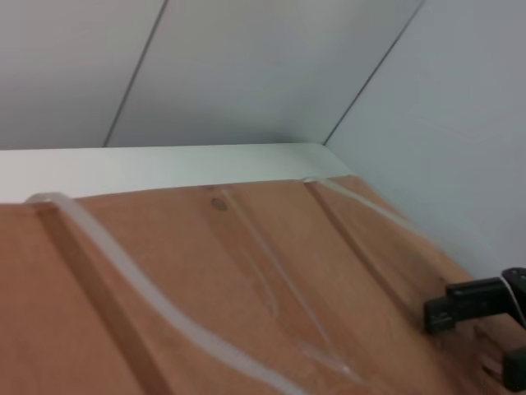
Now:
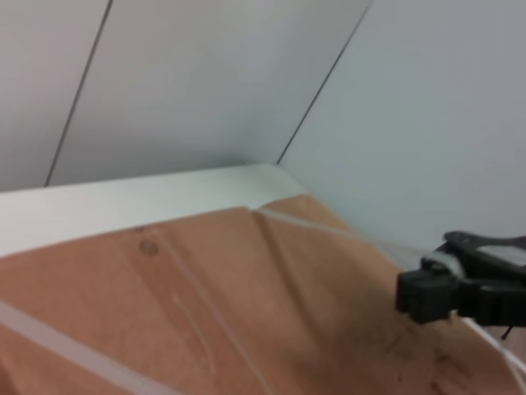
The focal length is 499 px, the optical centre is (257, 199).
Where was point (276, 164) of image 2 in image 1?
[323, 145]
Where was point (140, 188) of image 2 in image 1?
[193, 157]
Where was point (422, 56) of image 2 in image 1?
[484, 42]
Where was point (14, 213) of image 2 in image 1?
[77, 170]
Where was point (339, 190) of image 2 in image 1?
[386, 174]
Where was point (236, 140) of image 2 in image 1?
[286, 117]
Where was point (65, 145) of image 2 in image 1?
[124, 110]
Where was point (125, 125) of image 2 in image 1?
[181, 95]
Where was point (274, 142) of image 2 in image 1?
[323, 122]
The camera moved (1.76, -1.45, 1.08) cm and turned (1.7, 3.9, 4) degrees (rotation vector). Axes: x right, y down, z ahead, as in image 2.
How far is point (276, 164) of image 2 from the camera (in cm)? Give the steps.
Match in image 1: (323, 145)
Lens distortion: small
Without the rotation = (323, 145) rotated by (-1.7, -3.9, -4) degrees = (285, 157)
Disparity in x = 285 - 276 = 9 px, too small to triangulate
Estimated depth ≈ 92.3 cm
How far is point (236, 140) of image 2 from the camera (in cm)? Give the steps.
Match in image 1: (286, 117)
Lens distortion: small
Without the rotation = (286, 117) rotated by (-1.7, -3.9, -4) degrees = (247, 132)
Disparity in x = 247 - 236 = 11 px
Pixels from centre = 247 - 257 = -10 px
Depth = (focal length × move right - pixels from centre × move ahead) / disparity = (499 × 1.76 - (-10) × 1.08) / 11 = (878.24 - (-10.8)) / 11 = 889.04 / 11 = 80.8 cm
